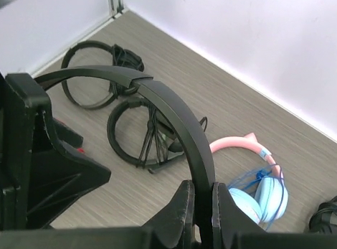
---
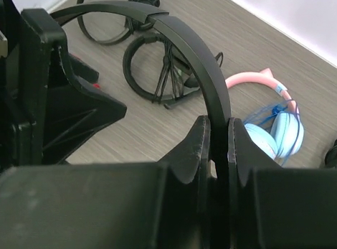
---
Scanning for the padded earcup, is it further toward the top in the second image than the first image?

yes

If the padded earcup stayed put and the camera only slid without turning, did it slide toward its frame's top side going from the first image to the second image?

no

